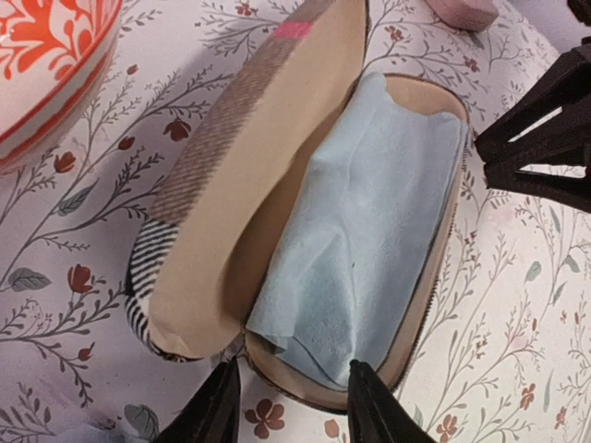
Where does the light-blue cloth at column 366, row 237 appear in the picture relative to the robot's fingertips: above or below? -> above
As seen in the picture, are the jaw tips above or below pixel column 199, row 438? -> above
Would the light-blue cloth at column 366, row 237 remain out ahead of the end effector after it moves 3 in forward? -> no
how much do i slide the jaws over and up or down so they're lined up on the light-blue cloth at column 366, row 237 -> 1.1 in right, then 1.0 in up
